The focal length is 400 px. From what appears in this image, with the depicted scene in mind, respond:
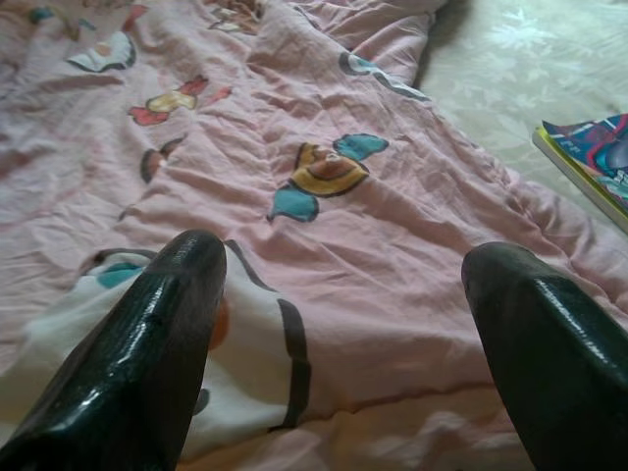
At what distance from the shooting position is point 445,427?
0.208m

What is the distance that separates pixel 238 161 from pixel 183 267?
0.291 m

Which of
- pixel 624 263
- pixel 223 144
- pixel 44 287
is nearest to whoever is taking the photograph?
pixel 624 263

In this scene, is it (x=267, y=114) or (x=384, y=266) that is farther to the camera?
(x=267, y=114)

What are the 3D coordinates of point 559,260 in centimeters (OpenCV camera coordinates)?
(16.7, 1.7, 26.9)

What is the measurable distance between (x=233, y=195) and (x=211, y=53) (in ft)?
1.178

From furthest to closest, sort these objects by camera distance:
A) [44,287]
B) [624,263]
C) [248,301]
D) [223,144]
[223,144] > [44,287] > [624,263] > [248,301]

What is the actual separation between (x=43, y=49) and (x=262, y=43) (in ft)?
1.289

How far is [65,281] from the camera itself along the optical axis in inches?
12.07

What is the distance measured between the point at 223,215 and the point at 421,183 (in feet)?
0.527

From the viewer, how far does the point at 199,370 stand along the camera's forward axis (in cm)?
8.4

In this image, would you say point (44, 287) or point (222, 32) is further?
point (222, 32)

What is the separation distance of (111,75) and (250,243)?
1.496 feet

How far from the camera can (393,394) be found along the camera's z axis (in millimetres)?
212

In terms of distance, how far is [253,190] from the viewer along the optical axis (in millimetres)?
321

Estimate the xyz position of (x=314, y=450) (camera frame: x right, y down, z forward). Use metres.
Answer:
(0.000, 0.110, 0.201)

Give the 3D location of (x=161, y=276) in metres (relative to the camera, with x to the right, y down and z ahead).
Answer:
(-0.028, 0.007, 0.073)

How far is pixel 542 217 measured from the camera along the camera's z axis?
28.9 cm

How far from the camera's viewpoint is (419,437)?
207mm

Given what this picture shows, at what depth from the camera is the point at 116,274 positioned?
256 millimetres

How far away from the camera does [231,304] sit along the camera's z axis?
0.716 feet

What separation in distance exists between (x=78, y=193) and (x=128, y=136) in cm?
10.1

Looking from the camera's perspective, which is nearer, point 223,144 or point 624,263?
point 624,263
